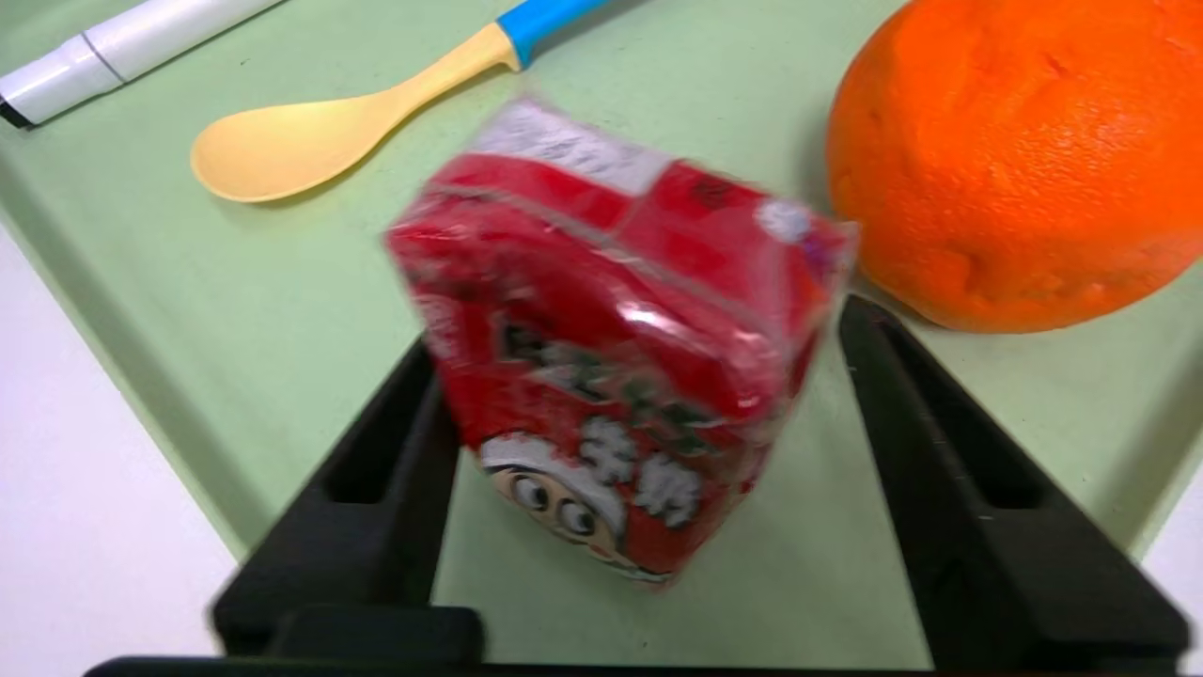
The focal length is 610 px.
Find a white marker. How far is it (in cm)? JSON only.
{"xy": [148, 48], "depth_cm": 21.1}
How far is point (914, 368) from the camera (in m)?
0.099
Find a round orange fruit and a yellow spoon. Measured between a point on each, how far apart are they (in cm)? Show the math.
Round orange fruit: pixel (1017, 133), depth: about 10.2 cm
Yellow spoon: pixel (277, 149), depth: about 18.9 cm
Gap in the image plane: about 17.4 cm
Depth gap = 18.9 - 10.2 = 8.7 cm
Distance = sqrt(gap in the image plane^2 + depth gap^2) = sqrt(17.4^2 + 8.7^2) = 19.5 cm
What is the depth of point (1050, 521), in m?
0.072
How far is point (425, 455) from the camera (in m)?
0.086
